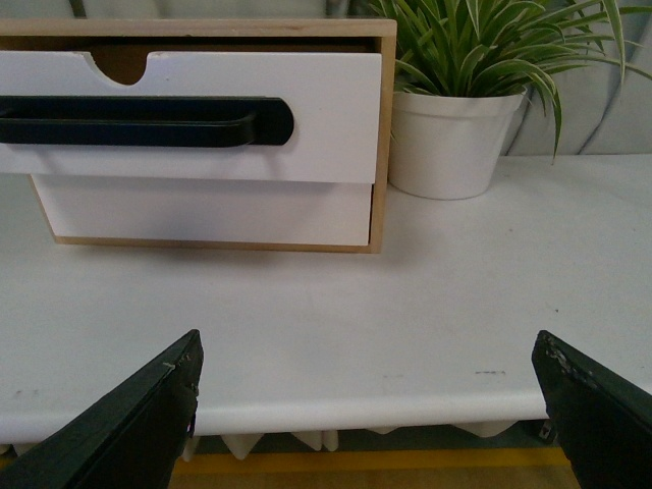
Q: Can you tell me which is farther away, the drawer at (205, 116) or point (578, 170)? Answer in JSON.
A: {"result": "point (578, 170)"}
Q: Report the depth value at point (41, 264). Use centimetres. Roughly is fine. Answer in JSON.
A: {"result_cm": 40}
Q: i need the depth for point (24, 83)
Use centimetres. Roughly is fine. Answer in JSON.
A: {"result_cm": 26}
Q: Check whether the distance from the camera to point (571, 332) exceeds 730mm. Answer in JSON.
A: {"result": false}
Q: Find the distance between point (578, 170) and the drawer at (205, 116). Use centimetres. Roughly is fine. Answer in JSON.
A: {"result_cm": 59}
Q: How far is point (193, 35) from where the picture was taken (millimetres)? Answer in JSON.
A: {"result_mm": 315}
